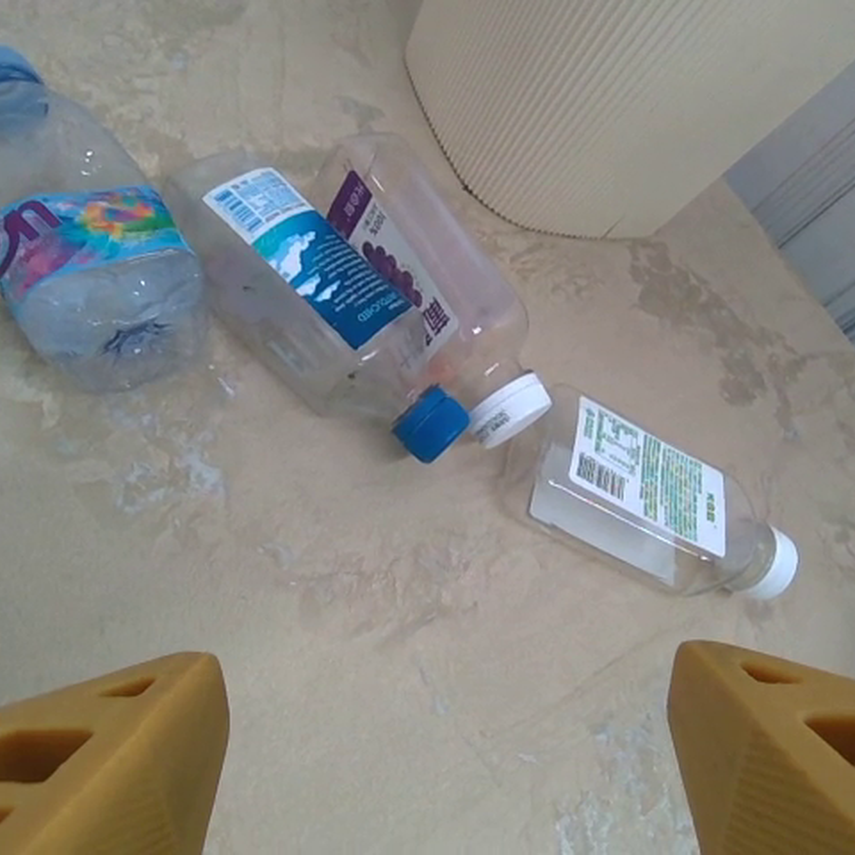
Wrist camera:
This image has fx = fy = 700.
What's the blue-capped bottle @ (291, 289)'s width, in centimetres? 6.4 cm
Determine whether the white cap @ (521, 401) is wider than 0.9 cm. Yes
